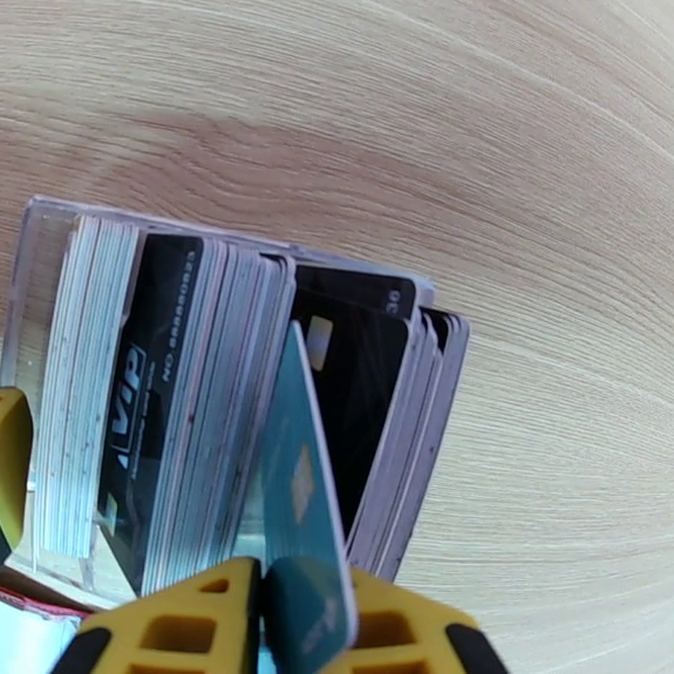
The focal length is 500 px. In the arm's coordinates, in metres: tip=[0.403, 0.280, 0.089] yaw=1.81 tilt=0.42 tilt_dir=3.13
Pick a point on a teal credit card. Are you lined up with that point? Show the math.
Teal credit card: pixel (297, 477)
Where the gripper would land: (281, 574)
Offset right in the image ≈ 0.001 m
Offset up in the image ≈ 0.026 m
Image right, in the arm's axes = (cos(yaw), sin(yaw)) = (cos(1.81), sin(1.81)) = (-0.237, 0.972)
Image up, in the arm's axes = (-sin(yaw), cos(yaw)) = (-0.972, -0.237)
Move = offset right × image right + offset up × image up = 0.001 × (-0.237, 0.972) + 0.026 × (-0.972, -0.237) = (-0.026, -0.005) m
Target = tip + move = (0.403, 0.280) + (-0.026, -0.005) = (0.377, 0.275) m
Distance to move = √((-0.026)² + (-0.005)²) = 0.026 m
Lined up (within 0.02 m)? 0.026 ≥ 0.02, so no
